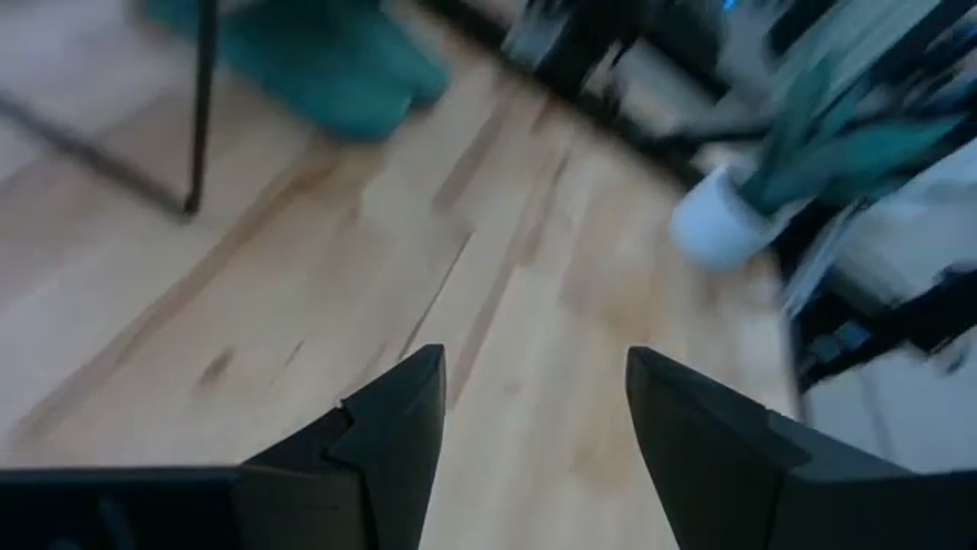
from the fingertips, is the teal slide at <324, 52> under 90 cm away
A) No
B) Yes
B)

